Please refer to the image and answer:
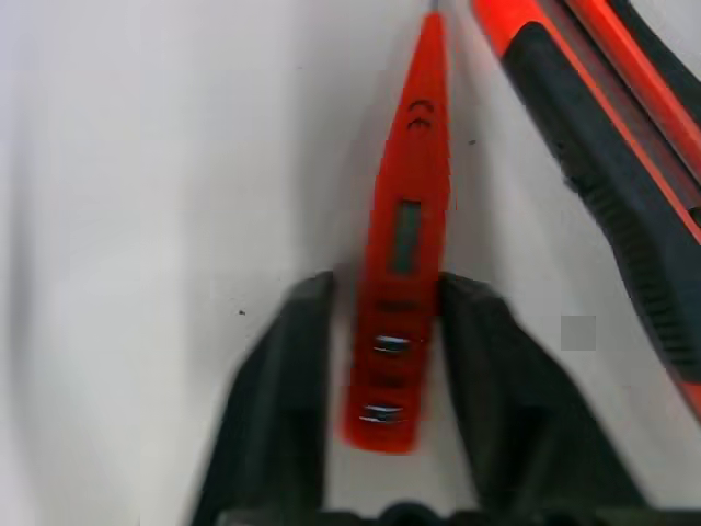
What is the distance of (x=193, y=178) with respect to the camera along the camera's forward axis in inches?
4.01

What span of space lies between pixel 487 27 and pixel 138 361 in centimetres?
11.2

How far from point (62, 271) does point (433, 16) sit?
4.13 inches

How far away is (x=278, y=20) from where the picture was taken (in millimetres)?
106

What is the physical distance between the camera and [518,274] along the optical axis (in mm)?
95

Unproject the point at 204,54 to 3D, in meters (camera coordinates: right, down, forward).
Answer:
(-0.036, -0.052, 0.105)

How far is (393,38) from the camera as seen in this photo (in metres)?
0.102

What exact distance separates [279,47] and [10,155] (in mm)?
70

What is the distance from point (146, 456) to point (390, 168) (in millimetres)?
86

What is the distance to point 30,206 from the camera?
0.331ft

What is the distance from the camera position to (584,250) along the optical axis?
0.096 meters

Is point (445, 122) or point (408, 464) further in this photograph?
point (445, 122)

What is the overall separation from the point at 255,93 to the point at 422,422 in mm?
84

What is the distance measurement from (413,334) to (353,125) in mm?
50

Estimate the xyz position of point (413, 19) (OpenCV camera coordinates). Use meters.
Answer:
(0.015, -0.060, 0.103)

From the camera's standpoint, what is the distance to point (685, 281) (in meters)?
0.085

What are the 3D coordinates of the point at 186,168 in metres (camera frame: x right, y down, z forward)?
(-0.039, -0.023, 0.102)

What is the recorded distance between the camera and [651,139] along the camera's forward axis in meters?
0.090

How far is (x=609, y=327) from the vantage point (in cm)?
9.4
